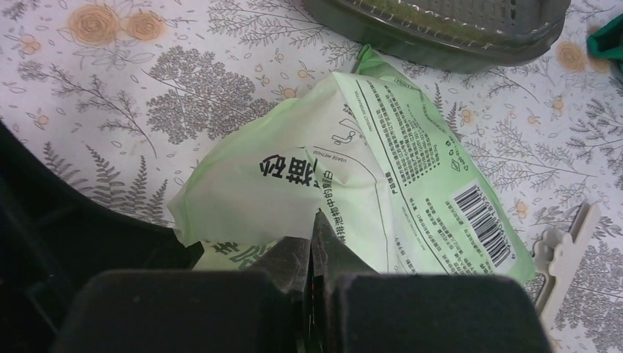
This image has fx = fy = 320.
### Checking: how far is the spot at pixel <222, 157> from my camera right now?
6.0 inches

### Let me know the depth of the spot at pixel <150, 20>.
11.1 inches

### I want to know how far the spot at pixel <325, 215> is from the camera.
5.4 inches

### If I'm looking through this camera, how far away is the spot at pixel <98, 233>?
4.6 inches

